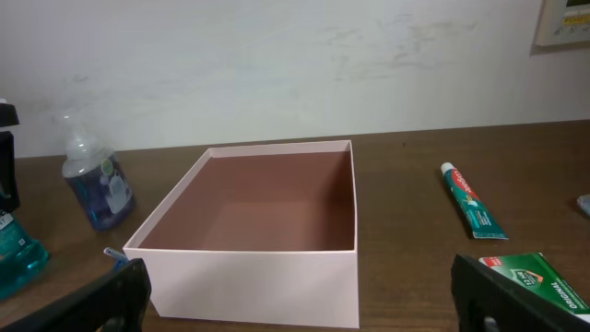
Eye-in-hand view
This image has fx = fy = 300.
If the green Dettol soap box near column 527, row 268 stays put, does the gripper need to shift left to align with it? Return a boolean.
False
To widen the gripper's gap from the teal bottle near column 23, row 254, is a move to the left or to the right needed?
Right.
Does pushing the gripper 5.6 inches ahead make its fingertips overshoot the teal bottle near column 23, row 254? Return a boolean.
False
